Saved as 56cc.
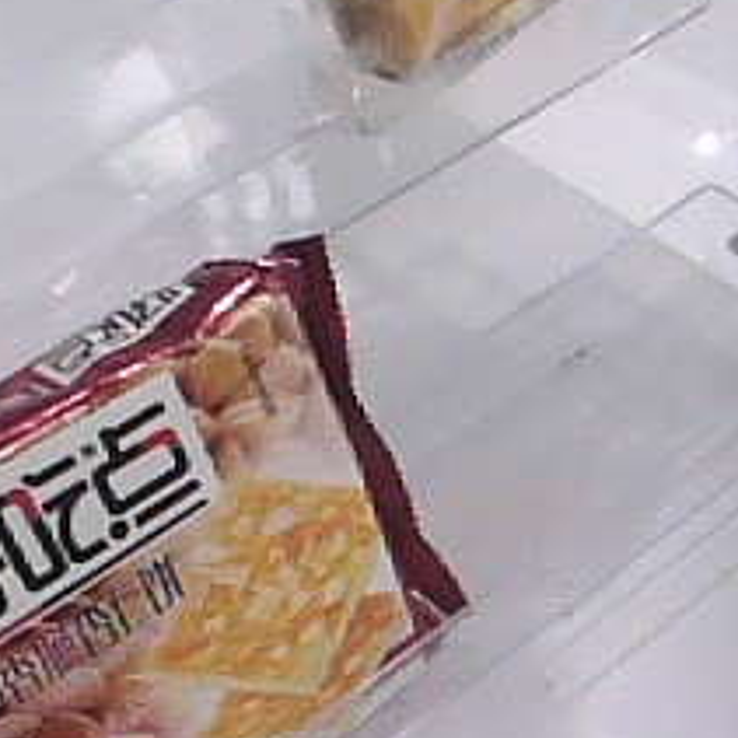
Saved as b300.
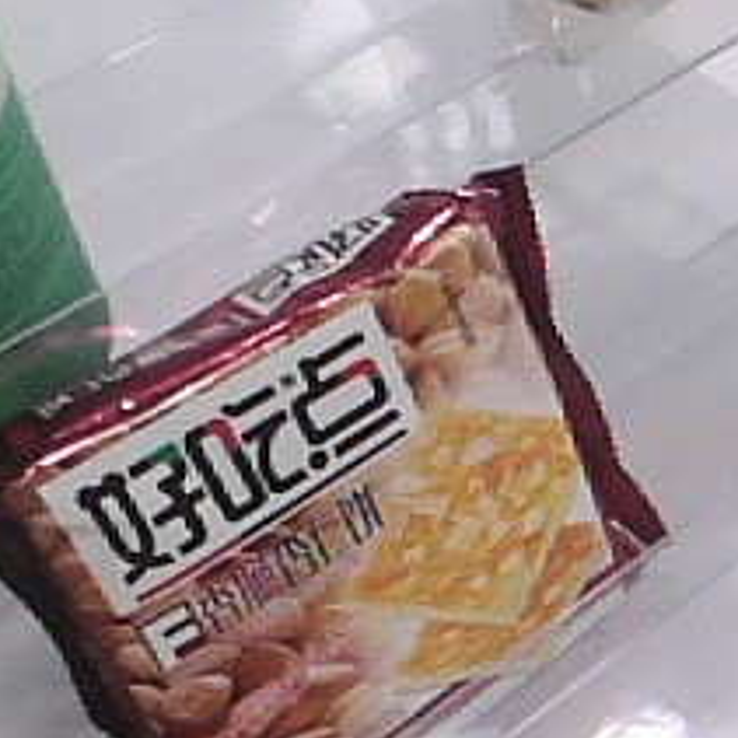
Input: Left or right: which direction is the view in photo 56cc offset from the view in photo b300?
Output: Right.
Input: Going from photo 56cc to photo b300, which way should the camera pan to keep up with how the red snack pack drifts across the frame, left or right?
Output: Right.
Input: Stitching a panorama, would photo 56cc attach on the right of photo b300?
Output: Yes.
